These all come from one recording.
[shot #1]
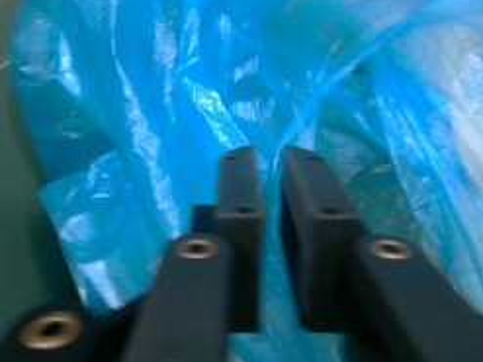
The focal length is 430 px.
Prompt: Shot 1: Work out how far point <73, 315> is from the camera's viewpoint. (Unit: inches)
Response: 2.4 inches.

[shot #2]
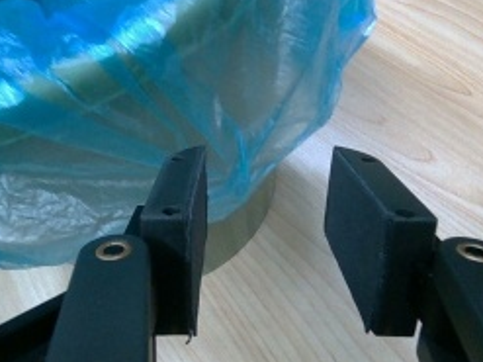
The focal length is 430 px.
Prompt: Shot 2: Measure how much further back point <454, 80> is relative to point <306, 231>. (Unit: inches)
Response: 1.6 inches.

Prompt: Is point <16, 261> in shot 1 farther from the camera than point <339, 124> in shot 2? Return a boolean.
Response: False

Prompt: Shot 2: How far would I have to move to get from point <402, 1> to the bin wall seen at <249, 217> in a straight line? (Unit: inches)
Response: 9.6 inches.

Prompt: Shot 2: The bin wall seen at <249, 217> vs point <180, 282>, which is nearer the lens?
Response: Point <180, 282>.

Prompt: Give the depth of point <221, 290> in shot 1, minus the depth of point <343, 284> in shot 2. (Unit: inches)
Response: -7.5 inches.

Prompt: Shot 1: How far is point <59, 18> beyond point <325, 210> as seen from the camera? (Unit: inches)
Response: 2.8 inches.

